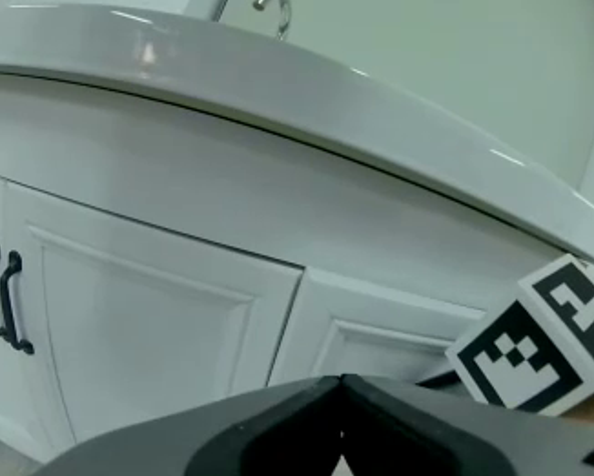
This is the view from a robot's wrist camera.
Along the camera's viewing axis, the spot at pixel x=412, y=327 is 0.233 meters out.
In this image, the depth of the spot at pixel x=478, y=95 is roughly 0.763 meters.
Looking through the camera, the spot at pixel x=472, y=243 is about 0.218 meters away.
